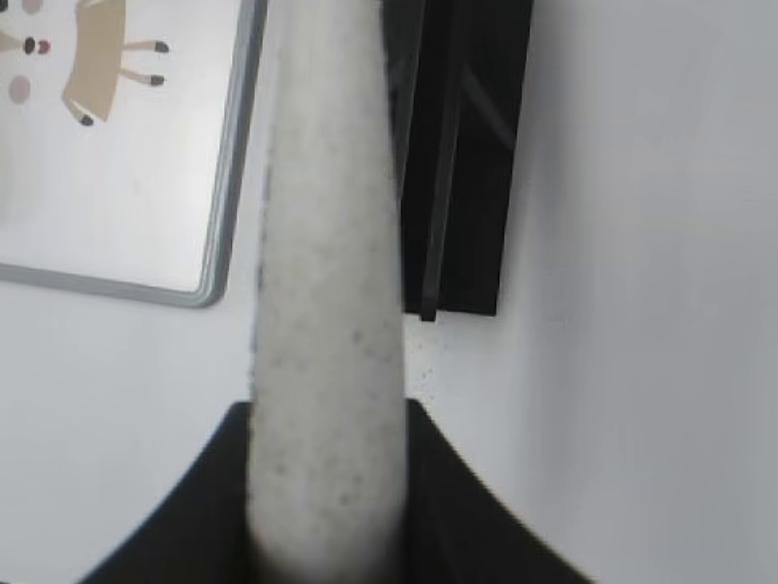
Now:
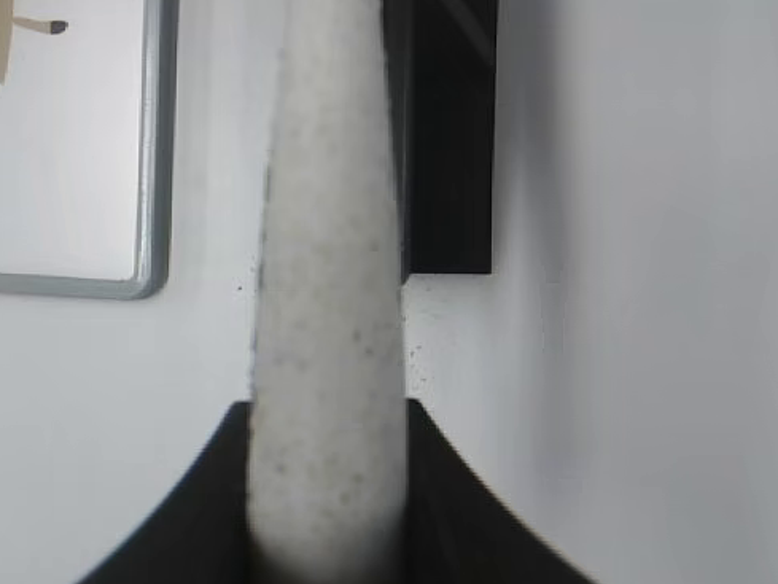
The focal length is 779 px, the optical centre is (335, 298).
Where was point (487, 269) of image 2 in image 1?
[493, 310]
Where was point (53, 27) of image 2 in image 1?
[152, 80]
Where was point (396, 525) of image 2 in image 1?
on the gripper
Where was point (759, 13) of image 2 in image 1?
[731, 123]
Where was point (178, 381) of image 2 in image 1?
[226, 380]
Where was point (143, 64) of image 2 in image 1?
[224, 116]
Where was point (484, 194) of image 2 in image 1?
[495, 249]
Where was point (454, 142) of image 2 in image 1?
[474, 204]
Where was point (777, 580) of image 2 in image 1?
out of view
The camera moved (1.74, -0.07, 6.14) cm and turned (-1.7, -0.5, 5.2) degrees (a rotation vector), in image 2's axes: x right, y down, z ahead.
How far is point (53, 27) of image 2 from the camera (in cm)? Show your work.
In image 1: (152, 80)
Lens distortion: small
With the camera's turn undone = (152, 80) rotated by (1.7, 0.5, -5.2) degrees = (137, 73)
Shift in x = 137 - 53 = 84 px
Pixels from centre = 137 - 335 = -198 px
Depth = (focal length * move right - pixels from centre * move ahead) / shift = (779 * 1.74 - (-198) * 6.14) / 84 = (1355.46 - (-1215.72)) / 84 = 2571.18 / 84 = 30.6 cm
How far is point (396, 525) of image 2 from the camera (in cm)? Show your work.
In image 1: it moves with the camera, so can't triangulate
Depth ~ 8.6 cm
